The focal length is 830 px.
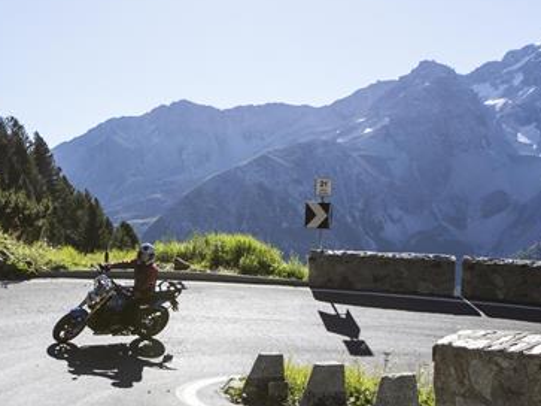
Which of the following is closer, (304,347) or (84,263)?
(304,347)

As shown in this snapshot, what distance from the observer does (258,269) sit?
838 inches

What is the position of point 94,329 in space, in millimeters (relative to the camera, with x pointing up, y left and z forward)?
(-1812, 2526, 11944)

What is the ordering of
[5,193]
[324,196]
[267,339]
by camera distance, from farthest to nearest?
1. [5,193]
2. [324,196]
3. [267,339]

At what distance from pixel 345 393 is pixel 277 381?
3.13 ft

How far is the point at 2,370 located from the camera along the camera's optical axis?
9.41 m

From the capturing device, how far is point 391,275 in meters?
19.1

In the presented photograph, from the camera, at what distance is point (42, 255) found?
20.4 metres

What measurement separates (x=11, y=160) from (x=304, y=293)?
61186mm

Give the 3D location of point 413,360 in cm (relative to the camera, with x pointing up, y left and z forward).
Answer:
(-212, -193, 1110)

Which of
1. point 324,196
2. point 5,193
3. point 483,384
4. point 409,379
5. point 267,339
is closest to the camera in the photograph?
point 483,384

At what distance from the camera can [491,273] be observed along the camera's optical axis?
18436 millimetres

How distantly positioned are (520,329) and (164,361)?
260 inches

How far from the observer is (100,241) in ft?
229

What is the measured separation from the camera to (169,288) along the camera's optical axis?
41.2ft

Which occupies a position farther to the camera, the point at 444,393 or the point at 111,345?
the point at 111,345

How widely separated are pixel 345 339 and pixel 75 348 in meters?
4.06

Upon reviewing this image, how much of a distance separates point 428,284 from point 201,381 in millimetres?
10524

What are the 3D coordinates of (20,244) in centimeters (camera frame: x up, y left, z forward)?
(-107, 653, 2177)

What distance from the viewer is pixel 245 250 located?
22252 millimetres

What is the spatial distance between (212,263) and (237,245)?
33.8 inches

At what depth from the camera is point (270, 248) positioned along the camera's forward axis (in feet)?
73.8

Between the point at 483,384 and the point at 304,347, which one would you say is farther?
the point at 304,347
